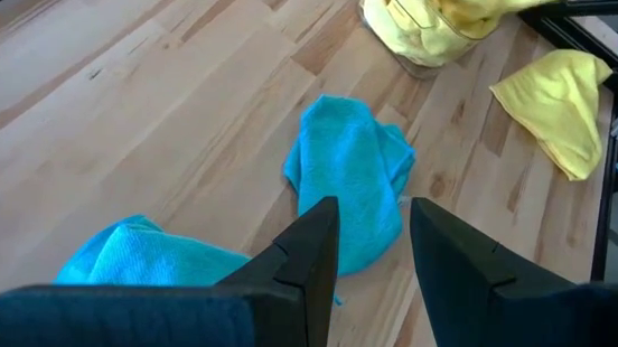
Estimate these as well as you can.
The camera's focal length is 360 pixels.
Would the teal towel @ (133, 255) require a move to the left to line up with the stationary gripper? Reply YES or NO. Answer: NO
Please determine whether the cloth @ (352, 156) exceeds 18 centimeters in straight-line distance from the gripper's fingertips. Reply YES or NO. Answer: YES
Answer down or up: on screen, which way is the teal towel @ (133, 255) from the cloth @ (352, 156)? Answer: Down
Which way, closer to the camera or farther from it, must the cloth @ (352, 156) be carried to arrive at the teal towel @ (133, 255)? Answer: Closer
